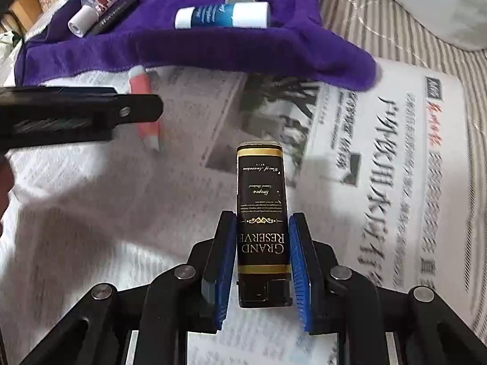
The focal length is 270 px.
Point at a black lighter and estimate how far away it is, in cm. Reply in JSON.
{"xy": [263, 236], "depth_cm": 11.3}
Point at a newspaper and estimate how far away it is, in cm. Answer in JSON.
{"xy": [377, 162], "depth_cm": 16.4}
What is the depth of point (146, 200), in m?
0.166
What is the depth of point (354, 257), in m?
0.137
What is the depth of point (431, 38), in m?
0.222
